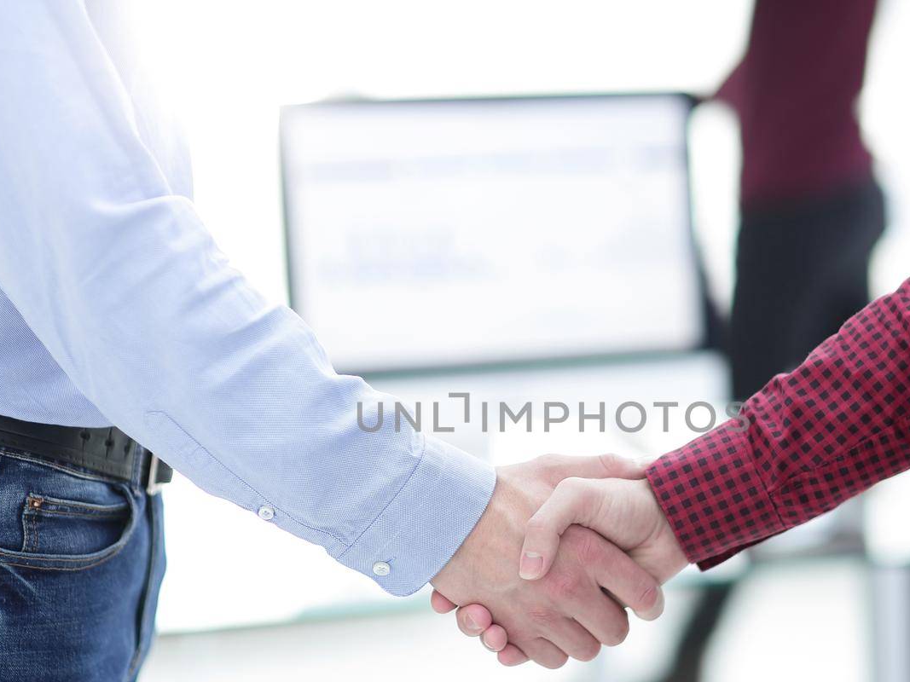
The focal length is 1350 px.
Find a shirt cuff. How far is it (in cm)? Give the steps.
Position in the image: (424, 520)
Edges: (374, 580), (475, 459)
Apparent size = sqrt((475 - 374)^2 + (580 - 459)^2) = 158 px
True size: about 11.4 cm
Depth = focal length * true size / apparent size = 1350 * 11.4 / 158 = 97.4 cm
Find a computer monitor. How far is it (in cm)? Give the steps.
Position in the image: (493, 229)
Edges: (288, 225), (690, 229)
Apparent size = sqrt((690 - 288)^2 + (229 - 225)^2) = 402 px
True size: about 48.9 cm
Depth = focal length * true size / apparent size = 1350 * 48.9 / 402 = 164.2 cm
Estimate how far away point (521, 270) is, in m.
1.665
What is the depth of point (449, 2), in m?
1.613
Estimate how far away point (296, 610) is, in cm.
152.6
